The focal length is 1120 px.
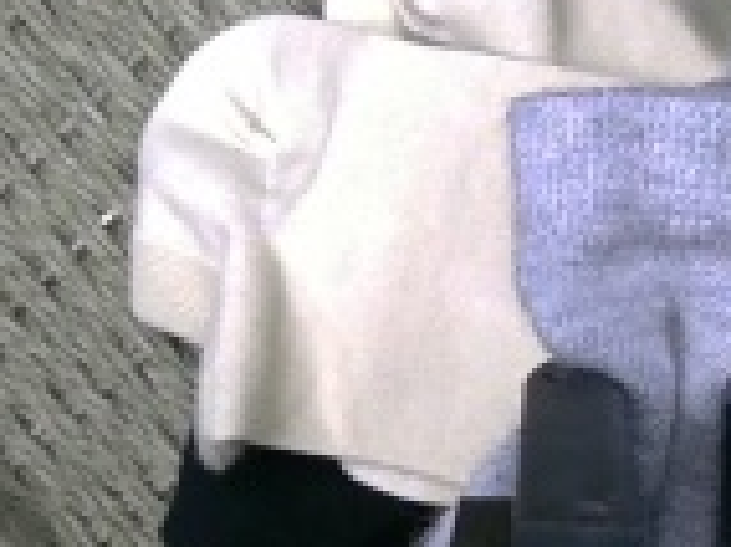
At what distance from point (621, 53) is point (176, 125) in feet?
0.308

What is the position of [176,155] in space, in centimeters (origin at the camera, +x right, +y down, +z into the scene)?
(-3.6, -2.3, 23.6)

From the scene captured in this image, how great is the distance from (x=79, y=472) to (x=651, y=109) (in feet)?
0.641

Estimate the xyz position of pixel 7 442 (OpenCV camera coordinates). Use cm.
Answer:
(-7.7, 3.8, 26.0)

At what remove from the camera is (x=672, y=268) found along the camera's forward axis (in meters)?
0.093

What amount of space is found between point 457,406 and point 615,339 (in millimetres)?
107

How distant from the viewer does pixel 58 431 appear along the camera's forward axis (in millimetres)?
257

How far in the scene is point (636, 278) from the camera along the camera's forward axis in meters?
0.093

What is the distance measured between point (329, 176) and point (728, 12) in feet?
0.268

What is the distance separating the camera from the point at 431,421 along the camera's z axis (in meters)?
0.202

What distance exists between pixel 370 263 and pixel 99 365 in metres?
0.079

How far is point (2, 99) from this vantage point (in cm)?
26.4

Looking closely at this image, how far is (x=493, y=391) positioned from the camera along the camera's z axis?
198 mm

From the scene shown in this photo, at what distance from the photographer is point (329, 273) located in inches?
8.25

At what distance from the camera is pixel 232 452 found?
0.685 ft

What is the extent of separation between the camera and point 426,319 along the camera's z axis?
204 millimetres

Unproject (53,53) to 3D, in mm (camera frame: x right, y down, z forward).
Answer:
(-65, -47, 262)
